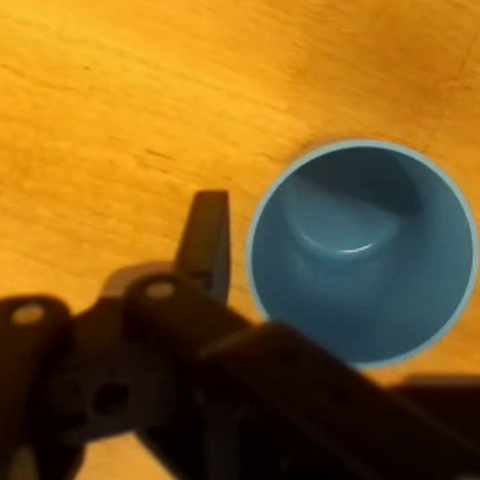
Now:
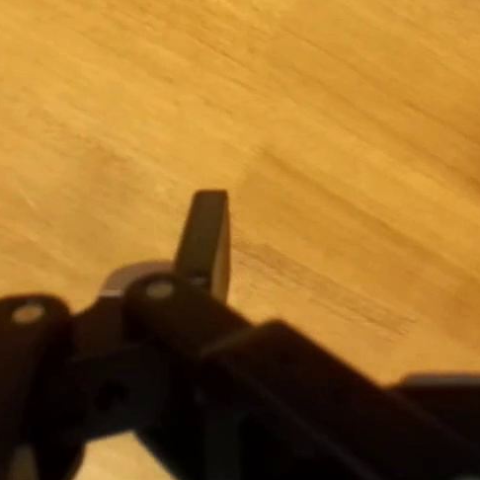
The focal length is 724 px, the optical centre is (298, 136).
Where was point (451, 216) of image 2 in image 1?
out of view
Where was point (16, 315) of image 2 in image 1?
on the gripper
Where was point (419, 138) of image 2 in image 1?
[474, 324]
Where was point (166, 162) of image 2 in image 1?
hidden
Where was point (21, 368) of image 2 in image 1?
on the gripper
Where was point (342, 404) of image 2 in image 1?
on the gripper
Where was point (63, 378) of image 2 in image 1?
on the gripper
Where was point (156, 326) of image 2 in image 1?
on the gripper
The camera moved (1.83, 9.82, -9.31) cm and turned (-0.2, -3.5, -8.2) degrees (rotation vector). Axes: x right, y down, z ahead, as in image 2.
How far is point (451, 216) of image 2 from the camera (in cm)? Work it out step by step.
Same point in image 1: out of view, so can't triangulate
Estimated depth ≈ 43.4 cm
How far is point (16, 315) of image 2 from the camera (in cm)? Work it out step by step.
Same point in image 1: it moves with the camera, so can't triangulate
Estimated depth ≈ 10.3 cm
